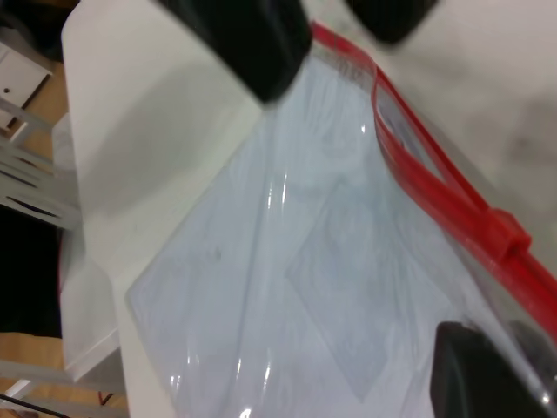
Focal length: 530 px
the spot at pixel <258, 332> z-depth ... 29.5 cm
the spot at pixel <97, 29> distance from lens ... 61.4 cm
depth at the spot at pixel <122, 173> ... 46.3 cm
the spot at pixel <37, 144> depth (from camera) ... 144.5 cm
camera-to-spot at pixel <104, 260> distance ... 43.3 cm
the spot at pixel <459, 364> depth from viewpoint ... 10.2 cm
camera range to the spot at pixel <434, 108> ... 28.2 cm
